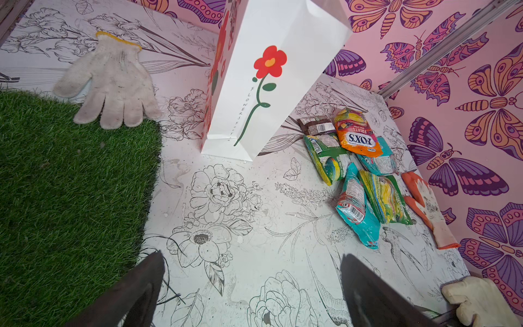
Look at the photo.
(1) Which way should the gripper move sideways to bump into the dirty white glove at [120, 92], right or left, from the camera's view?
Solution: Left.
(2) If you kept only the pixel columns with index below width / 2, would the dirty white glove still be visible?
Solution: Yes.
